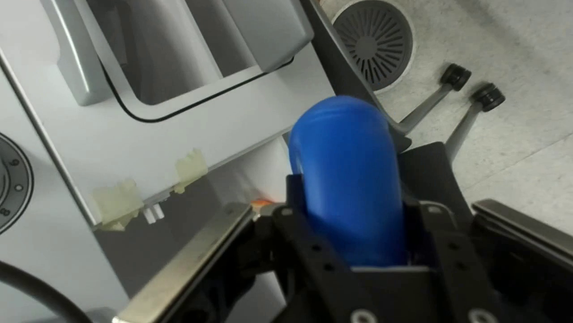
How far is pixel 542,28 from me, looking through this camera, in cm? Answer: 63.7
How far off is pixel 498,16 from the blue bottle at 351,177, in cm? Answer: 73.8
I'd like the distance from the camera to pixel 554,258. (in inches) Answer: 3.9
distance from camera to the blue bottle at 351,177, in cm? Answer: 13.3
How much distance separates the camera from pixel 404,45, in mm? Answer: 784
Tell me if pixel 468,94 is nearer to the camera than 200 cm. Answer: yes
